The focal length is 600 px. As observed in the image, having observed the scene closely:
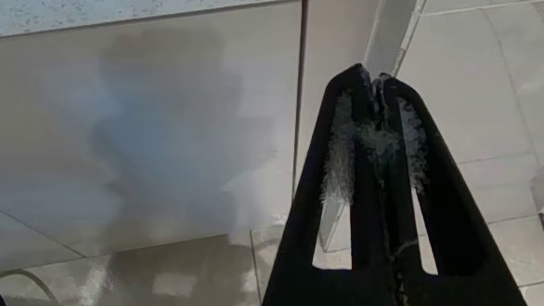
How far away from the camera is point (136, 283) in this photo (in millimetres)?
991

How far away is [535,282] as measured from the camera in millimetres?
1019

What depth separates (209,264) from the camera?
1003mm

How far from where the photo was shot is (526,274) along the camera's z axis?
1.028 m
